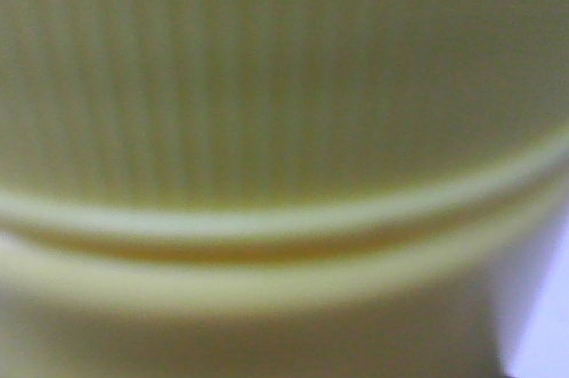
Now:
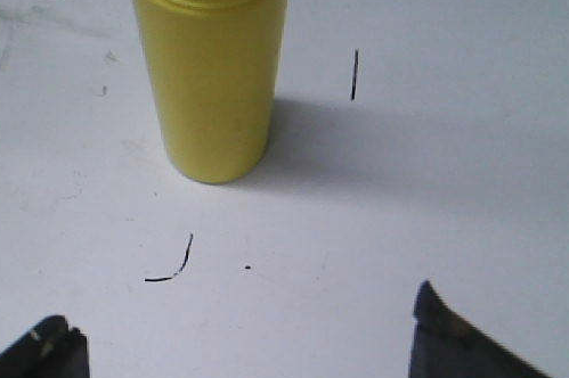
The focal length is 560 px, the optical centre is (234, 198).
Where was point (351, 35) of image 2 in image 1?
hidden
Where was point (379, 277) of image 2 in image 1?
out of view
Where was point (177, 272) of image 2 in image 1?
out of view
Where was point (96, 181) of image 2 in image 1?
out of view
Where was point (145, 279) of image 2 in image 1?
out of view
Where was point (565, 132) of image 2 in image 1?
out of view
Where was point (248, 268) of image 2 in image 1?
out of view
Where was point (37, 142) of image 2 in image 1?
out of view
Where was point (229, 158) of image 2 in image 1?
out of view
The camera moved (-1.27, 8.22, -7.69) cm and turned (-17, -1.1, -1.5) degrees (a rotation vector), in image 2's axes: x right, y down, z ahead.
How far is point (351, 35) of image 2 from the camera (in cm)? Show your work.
Match in image 1: hidden, so can't triangulate
Estimated depth ≈ 37.0 cm
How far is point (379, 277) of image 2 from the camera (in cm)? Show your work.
Match in image 1: out of view, so can't triangulate
Estimated depth ≈ 30.4 cm
